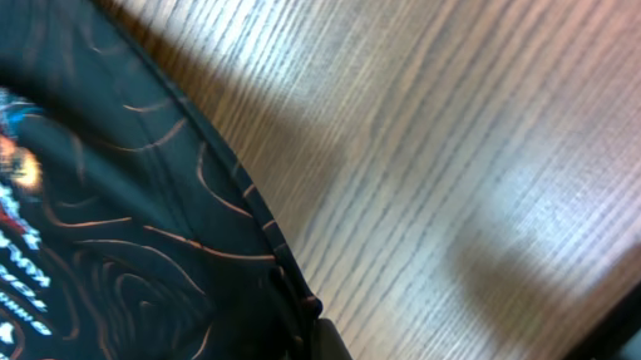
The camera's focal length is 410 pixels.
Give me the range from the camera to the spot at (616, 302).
Somewhere near 263 mm.

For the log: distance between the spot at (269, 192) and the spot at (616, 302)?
About 232 mm.

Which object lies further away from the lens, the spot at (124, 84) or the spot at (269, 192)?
My answer is the spot at (269, 192).

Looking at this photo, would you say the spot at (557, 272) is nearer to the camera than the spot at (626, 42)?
No.

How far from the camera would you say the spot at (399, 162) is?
Estimated at 254 mm.

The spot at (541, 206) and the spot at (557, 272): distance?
It's about 48 mm.

